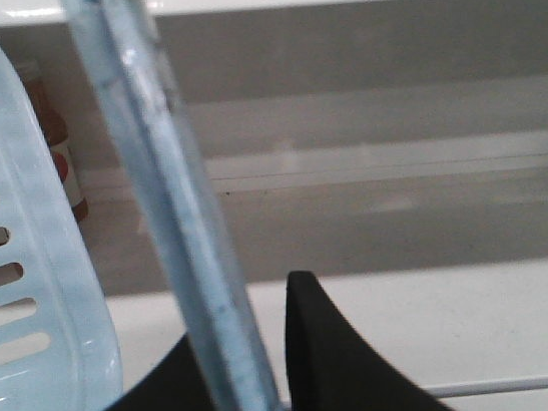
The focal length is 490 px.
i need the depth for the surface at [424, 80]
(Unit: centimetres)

59.3 cm

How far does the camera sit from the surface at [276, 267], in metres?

0.503 m

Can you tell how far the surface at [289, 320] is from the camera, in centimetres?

10.4 cm

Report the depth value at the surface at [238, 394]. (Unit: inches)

2.7 in

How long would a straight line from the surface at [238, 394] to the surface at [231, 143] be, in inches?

20.9 in

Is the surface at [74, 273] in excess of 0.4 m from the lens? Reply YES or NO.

NO

